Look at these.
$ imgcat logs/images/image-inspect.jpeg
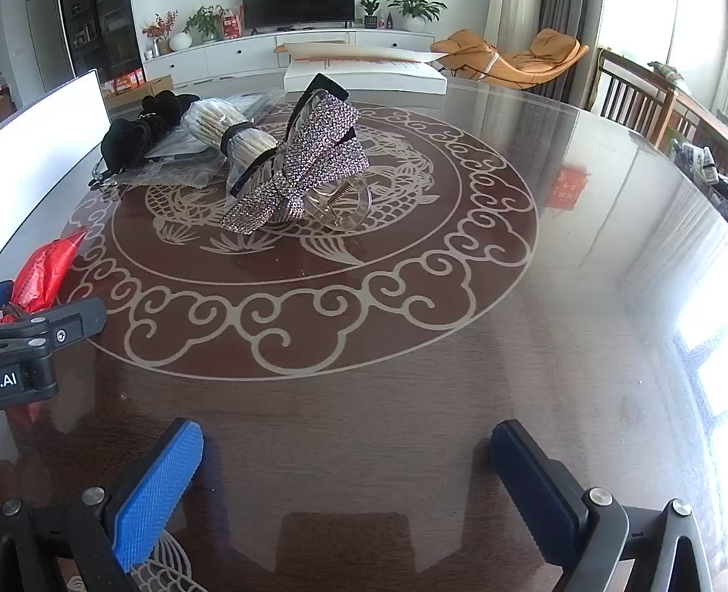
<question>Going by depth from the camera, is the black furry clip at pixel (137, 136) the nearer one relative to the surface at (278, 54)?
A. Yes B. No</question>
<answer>A.</answer>
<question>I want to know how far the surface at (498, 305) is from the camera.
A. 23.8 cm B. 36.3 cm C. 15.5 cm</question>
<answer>C.</answer>
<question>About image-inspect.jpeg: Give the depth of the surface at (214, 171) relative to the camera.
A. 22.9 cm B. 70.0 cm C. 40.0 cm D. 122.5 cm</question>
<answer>A.</answer>
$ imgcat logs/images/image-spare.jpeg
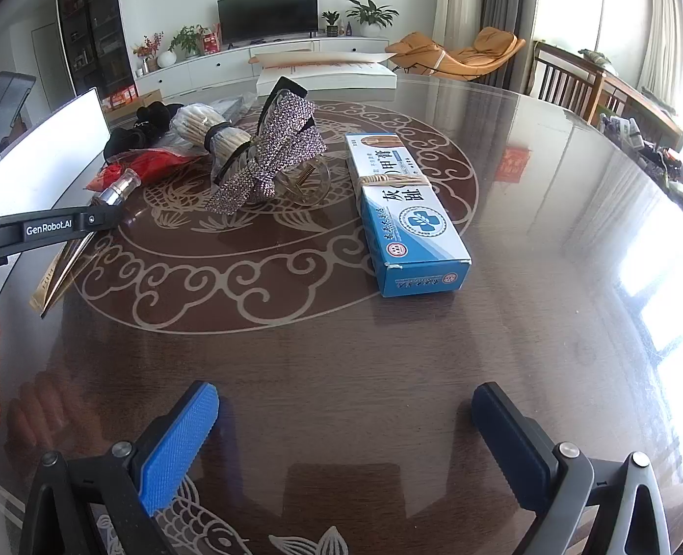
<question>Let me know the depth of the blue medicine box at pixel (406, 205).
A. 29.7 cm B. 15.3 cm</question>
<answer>B.</answer>
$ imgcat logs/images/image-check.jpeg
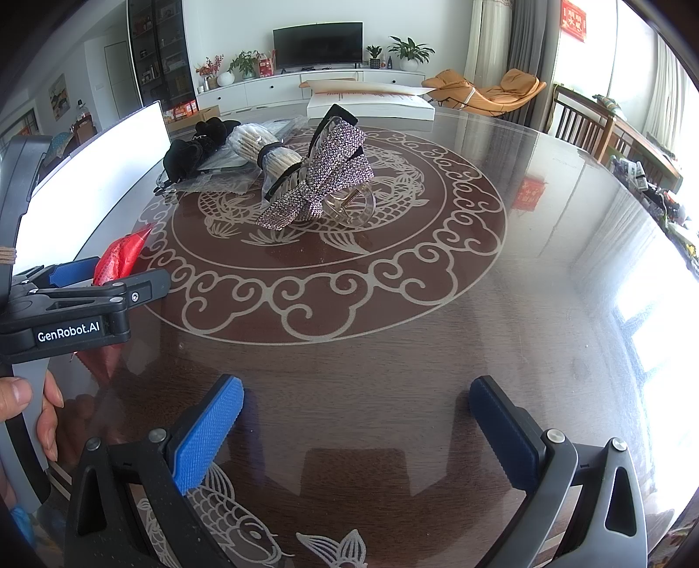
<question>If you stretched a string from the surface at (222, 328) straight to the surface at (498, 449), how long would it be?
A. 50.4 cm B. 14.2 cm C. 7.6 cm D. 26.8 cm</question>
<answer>B.</answer>
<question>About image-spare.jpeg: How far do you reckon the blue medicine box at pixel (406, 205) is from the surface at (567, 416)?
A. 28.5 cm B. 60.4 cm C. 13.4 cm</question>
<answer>C.</answer>
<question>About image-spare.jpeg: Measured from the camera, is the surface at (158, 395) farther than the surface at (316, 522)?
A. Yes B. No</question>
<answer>A.</answer>
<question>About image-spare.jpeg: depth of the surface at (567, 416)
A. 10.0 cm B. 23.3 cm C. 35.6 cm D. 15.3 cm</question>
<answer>A.</answer>
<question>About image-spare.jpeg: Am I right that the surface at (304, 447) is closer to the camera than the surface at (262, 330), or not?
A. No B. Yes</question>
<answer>B.</answer>
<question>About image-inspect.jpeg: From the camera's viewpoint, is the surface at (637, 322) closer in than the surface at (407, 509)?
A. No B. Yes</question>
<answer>A.</answer>
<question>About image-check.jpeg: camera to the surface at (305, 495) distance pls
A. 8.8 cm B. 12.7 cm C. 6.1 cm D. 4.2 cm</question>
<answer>A.</answer>
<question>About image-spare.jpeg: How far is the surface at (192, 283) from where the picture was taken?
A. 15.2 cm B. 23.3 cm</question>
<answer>A.</answer>
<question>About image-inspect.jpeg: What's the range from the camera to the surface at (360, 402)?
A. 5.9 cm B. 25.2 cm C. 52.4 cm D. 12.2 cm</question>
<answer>D.</answer>
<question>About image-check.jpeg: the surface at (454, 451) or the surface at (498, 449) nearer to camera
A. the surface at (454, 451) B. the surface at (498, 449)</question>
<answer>B.</answer>
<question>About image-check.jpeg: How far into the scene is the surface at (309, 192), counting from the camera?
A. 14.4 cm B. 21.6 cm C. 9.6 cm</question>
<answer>A.</answer>
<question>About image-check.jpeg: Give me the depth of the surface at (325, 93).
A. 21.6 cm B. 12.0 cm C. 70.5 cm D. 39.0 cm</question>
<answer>D.</answer>
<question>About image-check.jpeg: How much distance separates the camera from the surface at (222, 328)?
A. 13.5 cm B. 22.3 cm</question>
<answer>A.</answer>
